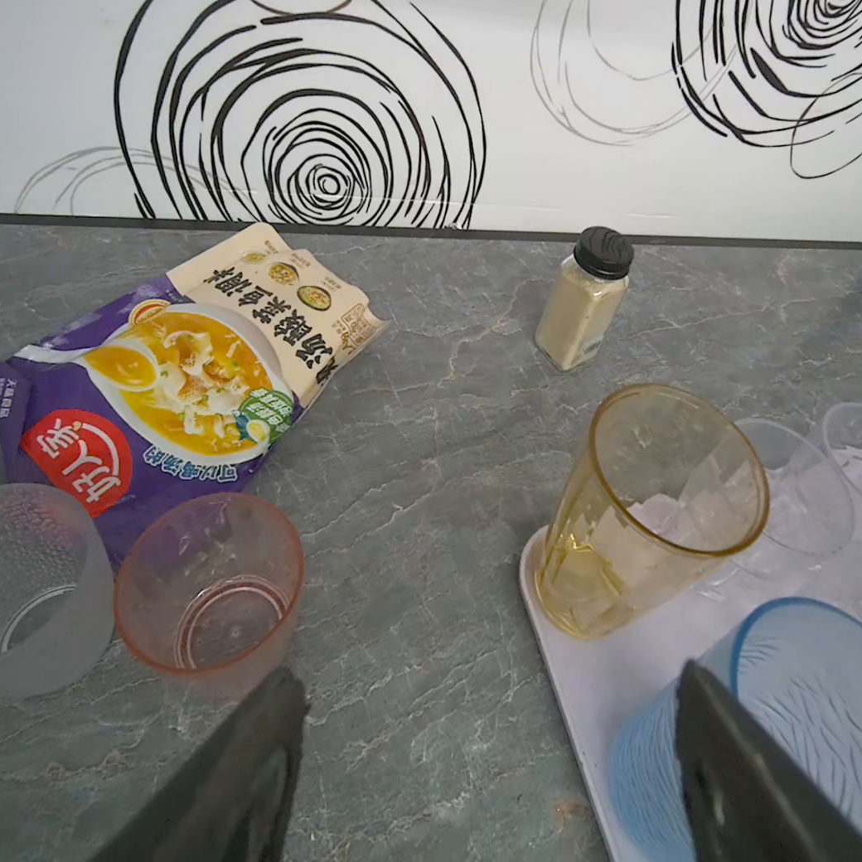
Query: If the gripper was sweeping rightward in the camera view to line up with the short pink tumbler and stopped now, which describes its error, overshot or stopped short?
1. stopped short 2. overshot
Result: 2
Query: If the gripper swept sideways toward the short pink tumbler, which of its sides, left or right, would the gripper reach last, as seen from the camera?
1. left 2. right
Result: 1
